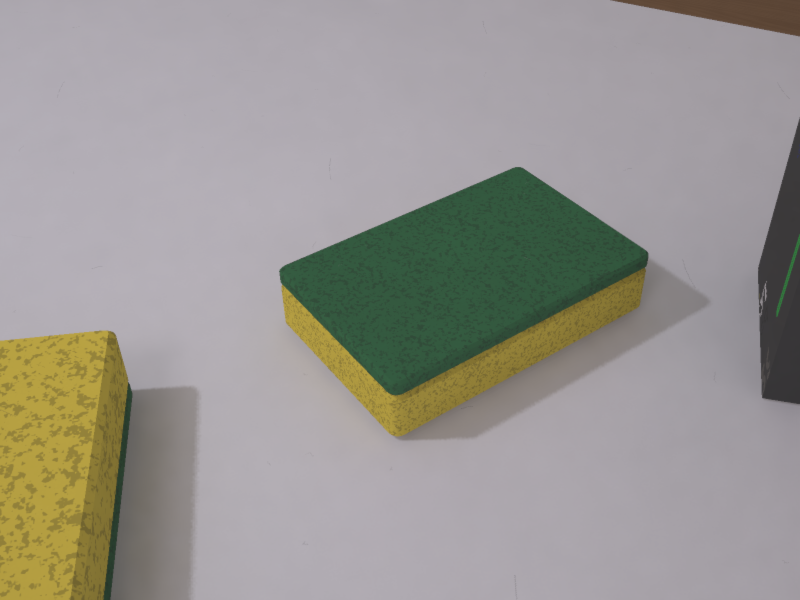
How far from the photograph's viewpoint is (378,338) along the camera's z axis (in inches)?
12.18

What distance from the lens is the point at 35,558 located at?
0.245 meters

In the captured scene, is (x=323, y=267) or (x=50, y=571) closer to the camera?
(x=50, y=571)

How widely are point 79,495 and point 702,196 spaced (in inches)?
10.89

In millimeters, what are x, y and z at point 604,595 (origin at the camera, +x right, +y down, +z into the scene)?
(56, 81, 267)

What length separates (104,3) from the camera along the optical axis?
0.572 meters

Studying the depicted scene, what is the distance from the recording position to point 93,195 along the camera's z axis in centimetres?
42.0

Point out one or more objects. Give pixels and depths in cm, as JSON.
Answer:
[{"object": "sponge", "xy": [460, 295], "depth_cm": 32.5}]

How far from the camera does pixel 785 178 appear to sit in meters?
0.339

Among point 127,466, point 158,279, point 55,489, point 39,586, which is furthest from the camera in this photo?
point 158,279

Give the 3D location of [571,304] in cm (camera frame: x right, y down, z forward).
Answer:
(5.7, 0.2, 32.7)

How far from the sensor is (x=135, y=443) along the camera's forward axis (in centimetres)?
31.2

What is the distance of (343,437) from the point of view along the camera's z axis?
31.2 cm

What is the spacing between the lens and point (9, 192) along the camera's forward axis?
0.423 meters

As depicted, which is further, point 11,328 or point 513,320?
point 11,328

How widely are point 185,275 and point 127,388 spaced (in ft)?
0.219

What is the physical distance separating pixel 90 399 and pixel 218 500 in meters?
0.048

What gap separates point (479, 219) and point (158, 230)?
0.134m
